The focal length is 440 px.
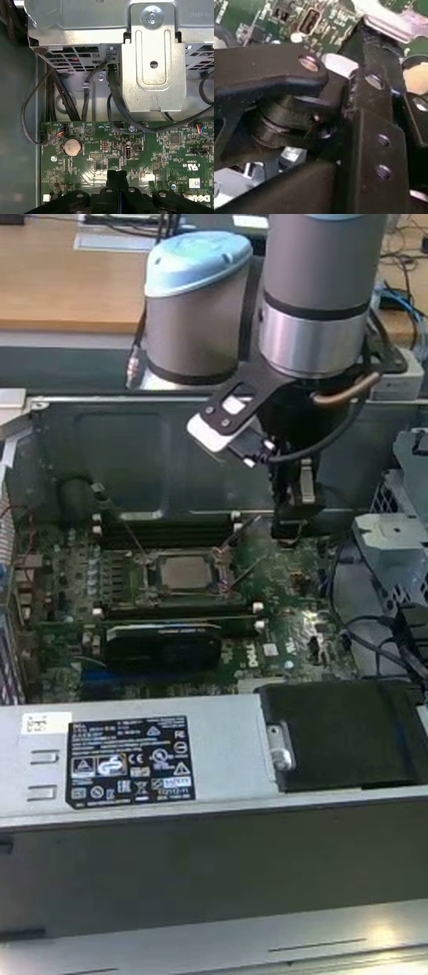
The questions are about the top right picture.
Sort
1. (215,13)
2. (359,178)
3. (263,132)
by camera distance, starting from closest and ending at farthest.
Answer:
1. (359,178)
2. (263,132)
3. (215,13)

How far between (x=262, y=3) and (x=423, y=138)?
0.393 ft

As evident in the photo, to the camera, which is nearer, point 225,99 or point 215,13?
point 225,99

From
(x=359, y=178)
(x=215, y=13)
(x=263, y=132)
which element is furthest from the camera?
(x=215, y=13)

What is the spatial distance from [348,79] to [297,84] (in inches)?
1.00

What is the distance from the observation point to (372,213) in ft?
0.235

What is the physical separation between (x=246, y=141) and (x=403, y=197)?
0.045 metres

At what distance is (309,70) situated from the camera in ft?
0.368

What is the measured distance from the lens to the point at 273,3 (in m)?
0.201

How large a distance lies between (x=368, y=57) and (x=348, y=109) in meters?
0.039

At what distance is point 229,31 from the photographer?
0.211m

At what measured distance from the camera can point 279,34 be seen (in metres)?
0.211

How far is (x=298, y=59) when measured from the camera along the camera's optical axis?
0.113m

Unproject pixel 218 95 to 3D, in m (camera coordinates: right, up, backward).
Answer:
(-0.020, 0.002, -0.087)

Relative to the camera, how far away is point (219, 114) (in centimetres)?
9.1

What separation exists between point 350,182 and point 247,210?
0.019m

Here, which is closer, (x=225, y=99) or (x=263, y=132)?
(x=225, y=99)

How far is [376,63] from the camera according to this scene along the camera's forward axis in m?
0.139

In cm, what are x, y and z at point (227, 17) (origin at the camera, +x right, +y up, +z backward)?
(-4.5, 4.3, -20.7)

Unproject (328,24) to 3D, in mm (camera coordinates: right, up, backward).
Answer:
(3, 40, -207)

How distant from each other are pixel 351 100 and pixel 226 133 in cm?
3.2

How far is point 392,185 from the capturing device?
0.081m
